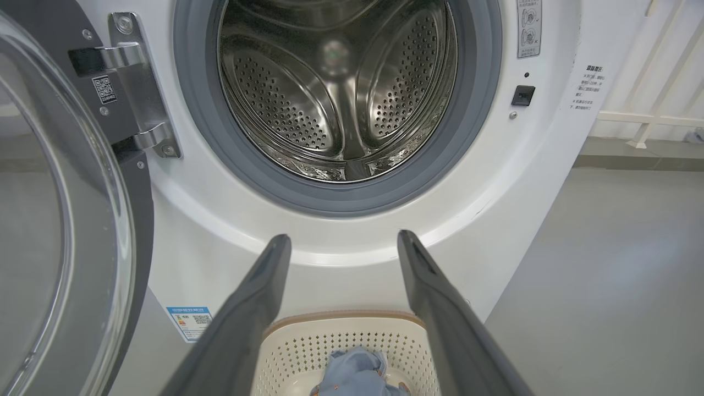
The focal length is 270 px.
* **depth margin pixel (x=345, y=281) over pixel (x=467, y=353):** 0.35 m.
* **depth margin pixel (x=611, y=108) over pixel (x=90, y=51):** 1.00 m.
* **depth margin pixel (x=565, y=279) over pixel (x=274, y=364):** 0.25 m.
